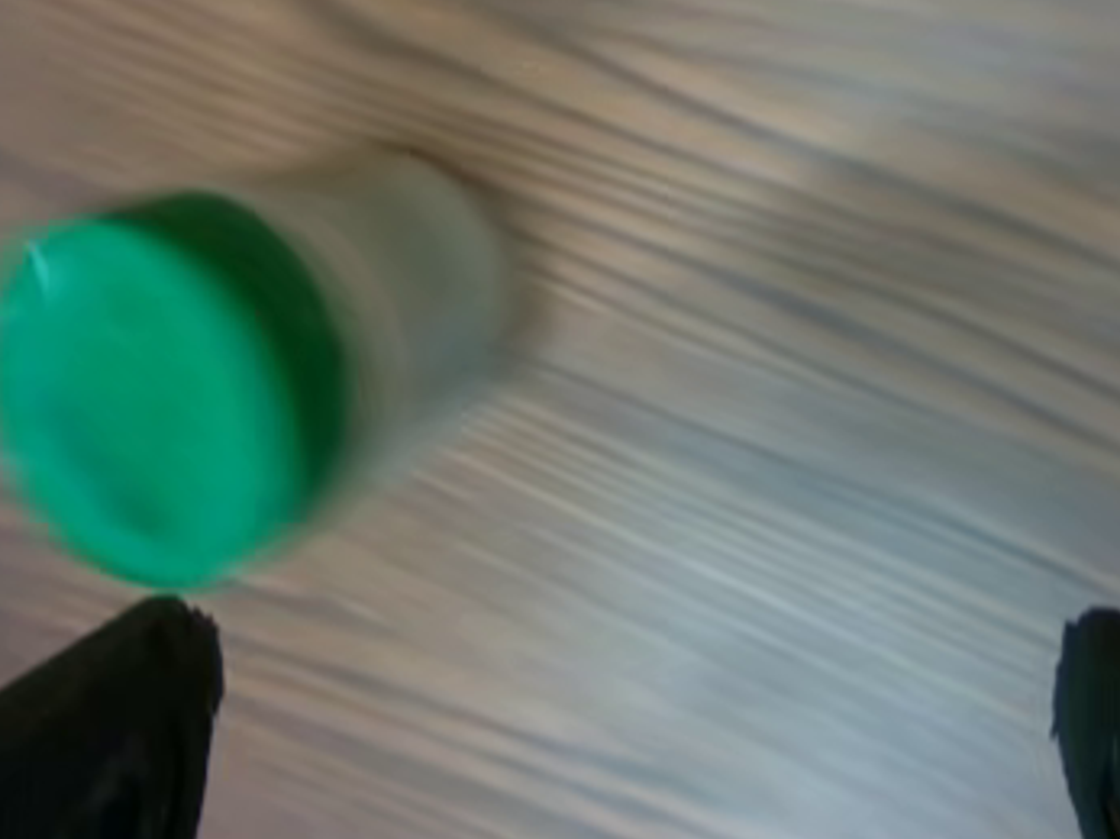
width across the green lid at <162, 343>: 5.7 centimeters
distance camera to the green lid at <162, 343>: 15.4 centimeters
